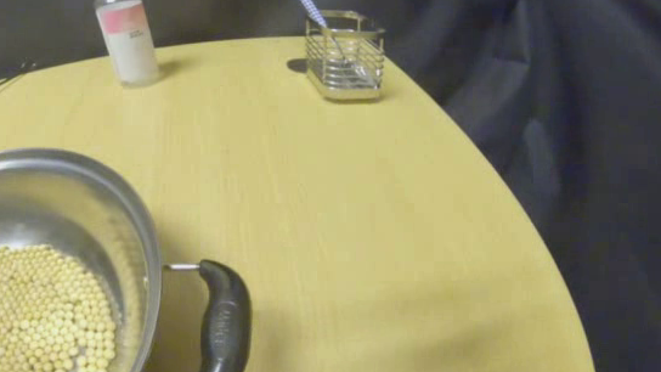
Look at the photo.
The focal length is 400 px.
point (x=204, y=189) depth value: 327 millimeters
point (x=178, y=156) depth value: 361 millimeters
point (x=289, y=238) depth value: 294 millimeters
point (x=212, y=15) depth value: 599 millimeters
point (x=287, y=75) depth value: 523 millimeters
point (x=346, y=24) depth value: 505 millimeters
